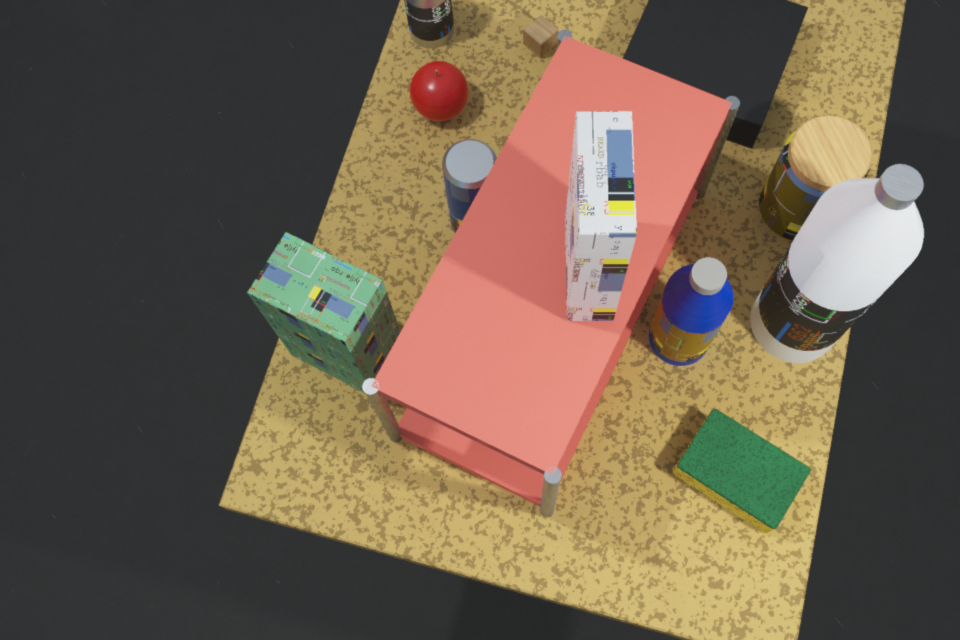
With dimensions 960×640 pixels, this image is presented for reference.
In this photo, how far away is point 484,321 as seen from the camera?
85.4 centimetres

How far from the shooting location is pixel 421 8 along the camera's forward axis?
1091mm

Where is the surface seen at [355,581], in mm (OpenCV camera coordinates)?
(-200, 421, 1631)

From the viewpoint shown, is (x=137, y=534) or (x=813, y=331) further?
(x=137, y=534)

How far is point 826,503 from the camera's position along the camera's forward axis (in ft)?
5.40

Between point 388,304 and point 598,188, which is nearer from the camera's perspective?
point 598,188

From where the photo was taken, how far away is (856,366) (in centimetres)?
171.9

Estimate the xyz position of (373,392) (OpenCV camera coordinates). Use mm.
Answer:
(-88, 60, 837)

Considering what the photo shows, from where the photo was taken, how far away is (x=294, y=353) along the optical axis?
3.362 ft

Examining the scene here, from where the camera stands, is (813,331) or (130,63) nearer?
(813,331)

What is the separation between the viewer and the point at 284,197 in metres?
1.86

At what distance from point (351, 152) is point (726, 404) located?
0.48 metres

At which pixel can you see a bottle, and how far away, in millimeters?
(691, 312), 902 millimeters

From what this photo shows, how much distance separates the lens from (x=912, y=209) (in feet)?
2.52

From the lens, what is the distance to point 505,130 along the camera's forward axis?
1.12 m

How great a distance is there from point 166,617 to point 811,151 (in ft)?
4.03

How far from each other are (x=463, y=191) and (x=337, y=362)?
20.1 cm

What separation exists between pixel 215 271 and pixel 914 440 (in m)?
1.24
